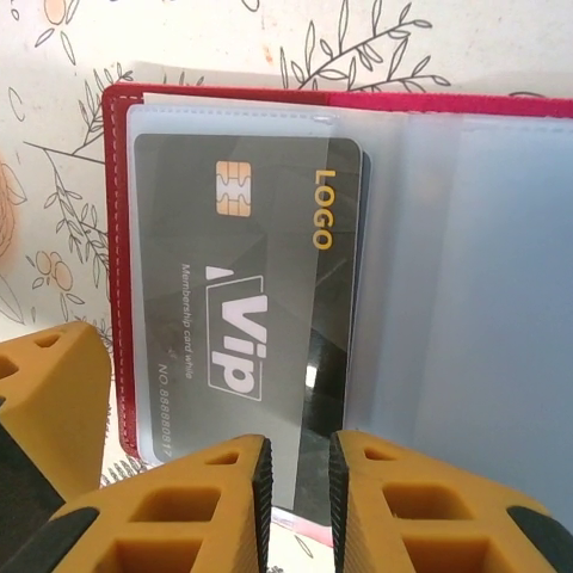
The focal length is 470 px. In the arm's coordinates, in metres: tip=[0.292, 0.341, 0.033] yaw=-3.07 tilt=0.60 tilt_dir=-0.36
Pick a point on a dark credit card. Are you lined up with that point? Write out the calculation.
Dark credit card: pixel (247, 220)
Going straight down, the gripper lands at: (326, 434)
Gap right in the picture ≈ -0.018 m
Gap up in the picture ≈ 0.046 m
Picture right, in the arm's axes = (cos(yaw), sin(yaw)) = (cos(-3.07), sin(-3.07)) = (-0.997, -0.072)
Picture up, in the arm's axes = (-sin(yaw), cos(yaw)) = (0.072, -0.997)
Move = gap right × picture right + gap up × picture up = -0.018 × (-0.997, -0.072) + 0.046 × (0.072, -0.997) = (0.021, -0.045) m
New position = tip + move = (0.292, 0.341) + (0.021, -0.045) = (0.313, 0.296) m
Distance to move = √(0.021² + (-0.045)²) = 0.050 m
Lined up (within 0.02 m)? 0.050 ≥ 0.02, so no
